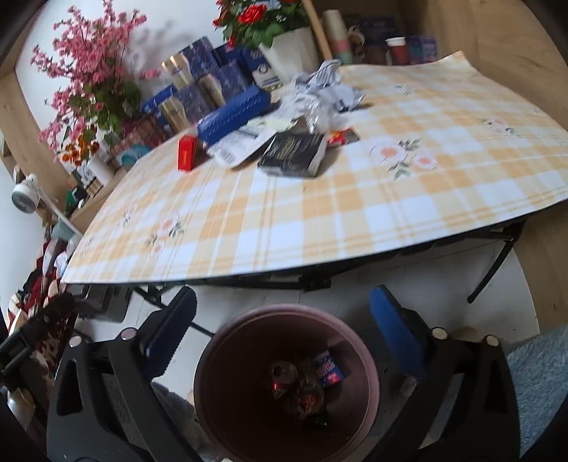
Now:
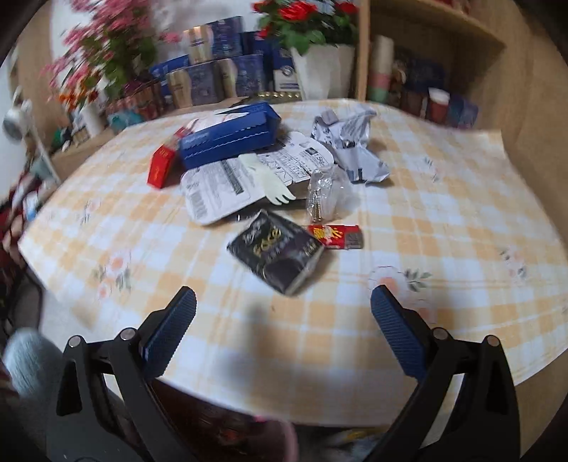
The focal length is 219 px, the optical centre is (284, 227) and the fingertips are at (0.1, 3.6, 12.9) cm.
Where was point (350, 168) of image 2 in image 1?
[333, 101]
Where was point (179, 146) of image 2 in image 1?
[198, 131]
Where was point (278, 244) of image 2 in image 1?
[294, 146]
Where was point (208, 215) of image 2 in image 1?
[237, 159]
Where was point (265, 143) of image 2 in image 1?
[265, 107]
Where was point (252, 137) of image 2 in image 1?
[253, 104]
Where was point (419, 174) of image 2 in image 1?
[392, 95]
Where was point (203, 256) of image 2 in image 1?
[240, 185]
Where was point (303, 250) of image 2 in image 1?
[312, 141]
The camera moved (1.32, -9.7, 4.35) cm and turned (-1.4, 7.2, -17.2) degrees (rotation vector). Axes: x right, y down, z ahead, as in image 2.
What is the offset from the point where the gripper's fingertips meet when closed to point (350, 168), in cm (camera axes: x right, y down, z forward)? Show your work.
Same point in image 1: (333, 101)
Lens distortion: too large to triangulate
Depth by eye ≈ 23.5 cm
Right of the camera ≈ 7.5 cm
Down from the camera ≈ -6.7 cm
Offset = (right, down, depth) - fingertips = (7.5, -6.7, 23.5) - (0.1, 3.6, 12.9) = (7.4, -10.3, 10.6) cm
Is that point where the fingertips would close? no
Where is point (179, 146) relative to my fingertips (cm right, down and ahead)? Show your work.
Same point in image 1: (198, 131)
Lens distortion: too large to triangulate
Depth by eye ≈ 24.4 cm
Right of the camera ≈ -13.5 cm
Down from the camera ≈ -10.4 cm
Offset = (right, down, depth) - fingertips = (-13.5, -10.4, 24.4) - (0.1, 3.6, 12.9) = (-13.6, -14.0, 11.5) cm
Is that point where the fingertips would close? no
